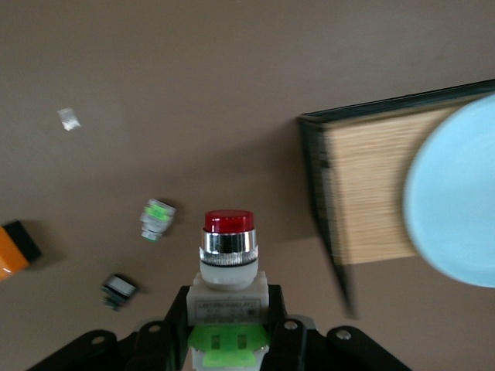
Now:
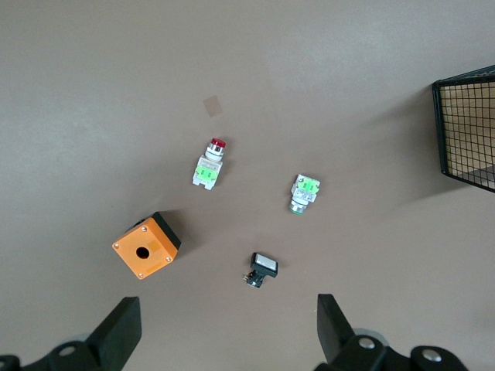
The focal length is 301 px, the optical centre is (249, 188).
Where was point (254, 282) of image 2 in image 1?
[113, 305]
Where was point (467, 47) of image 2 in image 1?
[332, 81]
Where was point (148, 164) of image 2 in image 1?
[8, 172]
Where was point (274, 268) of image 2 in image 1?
[128, 294]
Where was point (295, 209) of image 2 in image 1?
[145, 236]
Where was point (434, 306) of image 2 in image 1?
hidden
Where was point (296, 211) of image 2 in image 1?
[148, 238]
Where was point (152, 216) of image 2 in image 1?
[7, 225]
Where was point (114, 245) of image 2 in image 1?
out of view
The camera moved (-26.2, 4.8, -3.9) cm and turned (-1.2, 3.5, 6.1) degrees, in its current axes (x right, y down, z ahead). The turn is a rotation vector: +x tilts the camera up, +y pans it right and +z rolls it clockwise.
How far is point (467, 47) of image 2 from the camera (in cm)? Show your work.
In image 1: (332, 81)
Lens distortion: small
Without the rotation = (332, 81) rotated by (1.2, -3.5, -6.1) degrees = (301, 68)
Disparity in x = 301 − 467 = -166 px
Pixels from centre = 301 − 249 = 52 px
Depth = (focal length × move right − pixels from centre × move ahead) / disparity = (301 × (-26.2) − 52 × (-3.9)) / (-166) = (-7886.2 − (-202.8)) / (-166) = -7683.4 / (-166) = 46.3 cm
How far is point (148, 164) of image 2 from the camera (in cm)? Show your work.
In image 1: (8, 172)
Lens distortion: small
Without the rotation = (8, 172) rotated by (1.2, -3.5, -6.1) degrees = (-25, 193)
Disparity in x = -25 − 148 = -173 px
Pixels from centre = -25 − 249 = -274 px
Depth = (focal length × move right − pixels from centre × move ahead) / disparity = (301 × (-26.2) − (-274) × (-3.9)) / (-173) = (-7886.2 − 1068.6) / (-173) = -8954.8 / (-173) = 51.8 cm
